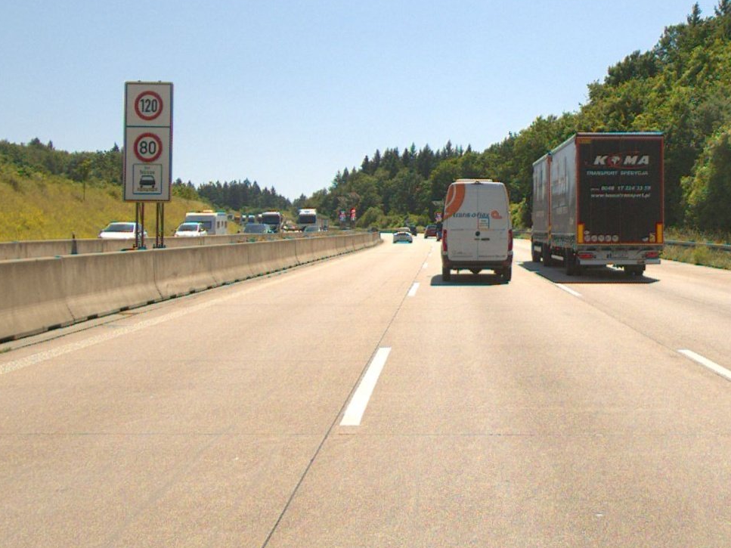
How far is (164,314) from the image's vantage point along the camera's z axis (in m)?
21.9

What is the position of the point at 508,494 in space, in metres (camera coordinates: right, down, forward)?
(0.82, 1.21, 7.03)

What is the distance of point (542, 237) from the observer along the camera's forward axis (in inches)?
1818

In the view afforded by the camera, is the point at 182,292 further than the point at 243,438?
Yes

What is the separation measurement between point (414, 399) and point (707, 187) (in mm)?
53218

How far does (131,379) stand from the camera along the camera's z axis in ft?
41.5

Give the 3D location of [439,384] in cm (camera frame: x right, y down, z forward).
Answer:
(73, 104, 1205)

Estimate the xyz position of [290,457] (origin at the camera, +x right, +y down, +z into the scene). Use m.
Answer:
(-0.50, 1.17, 8.33)

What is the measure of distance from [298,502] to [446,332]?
440 inches

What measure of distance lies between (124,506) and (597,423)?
13.6 ft

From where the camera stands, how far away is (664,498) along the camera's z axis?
681 centimetres

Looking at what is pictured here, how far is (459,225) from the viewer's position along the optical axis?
31568 mm

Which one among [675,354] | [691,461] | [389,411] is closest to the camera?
[691,461]

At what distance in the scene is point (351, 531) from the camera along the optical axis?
6232 mm

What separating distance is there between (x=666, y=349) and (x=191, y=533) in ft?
32.9

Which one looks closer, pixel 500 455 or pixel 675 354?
pixel 500 455

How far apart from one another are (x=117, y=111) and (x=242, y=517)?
85.7ft

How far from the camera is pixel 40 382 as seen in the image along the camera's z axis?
495 inches

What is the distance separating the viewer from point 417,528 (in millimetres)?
6325

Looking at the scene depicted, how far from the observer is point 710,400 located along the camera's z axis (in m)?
10.7

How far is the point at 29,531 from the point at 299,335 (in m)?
11.2

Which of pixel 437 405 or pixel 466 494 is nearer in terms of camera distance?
pixel 466 494

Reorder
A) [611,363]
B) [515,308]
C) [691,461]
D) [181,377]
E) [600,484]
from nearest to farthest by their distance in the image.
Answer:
1. [600,484]
2. [691,461]
3. [181,377]
4. [611,363]
5. [515,308]
